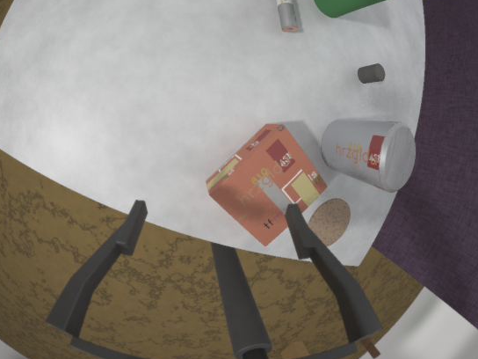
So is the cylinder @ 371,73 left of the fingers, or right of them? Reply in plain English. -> The answer is right.
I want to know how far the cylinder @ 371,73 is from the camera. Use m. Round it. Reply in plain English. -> 0.21 meters.
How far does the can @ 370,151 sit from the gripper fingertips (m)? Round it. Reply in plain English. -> Around 0.16 meters, I'd say.
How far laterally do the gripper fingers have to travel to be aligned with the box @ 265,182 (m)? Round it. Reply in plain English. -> That's 0.05 meters to the right.
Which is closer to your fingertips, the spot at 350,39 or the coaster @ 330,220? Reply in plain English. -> Nearer: the coaster
